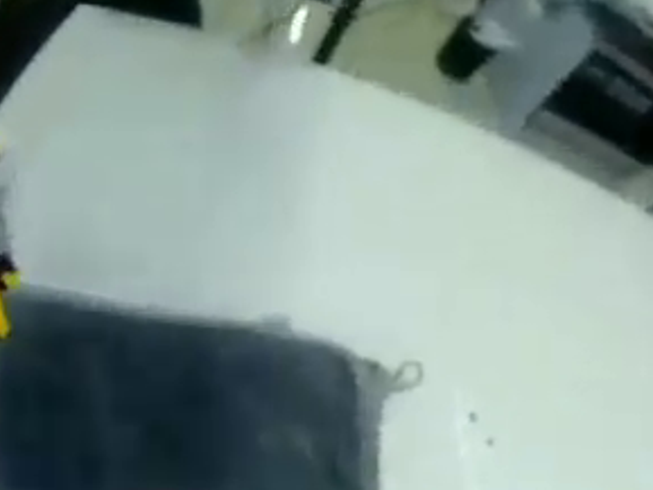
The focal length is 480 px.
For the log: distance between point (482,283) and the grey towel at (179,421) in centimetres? 39.0
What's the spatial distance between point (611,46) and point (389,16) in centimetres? 117.7
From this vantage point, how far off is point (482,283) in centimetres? 56.3
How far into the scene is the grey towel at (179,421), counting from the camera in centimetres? 33.6
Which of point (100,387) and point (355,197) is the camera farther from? point (355,197)
